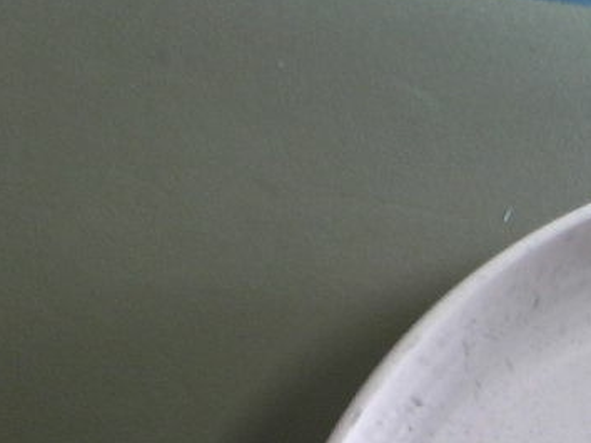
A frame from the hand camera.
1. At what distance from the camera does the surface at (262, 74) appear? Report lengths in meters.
About 0.178 meters.
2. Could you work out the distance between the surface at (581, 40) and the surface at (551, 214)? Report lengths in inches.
About 1.7 inches.
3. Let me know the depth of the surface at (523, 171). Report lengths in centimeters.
About 19.1 centimeters.
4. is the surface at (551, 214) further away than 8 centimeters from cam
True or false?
True.
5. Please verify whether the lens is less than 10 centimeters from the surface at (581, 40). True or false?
False.
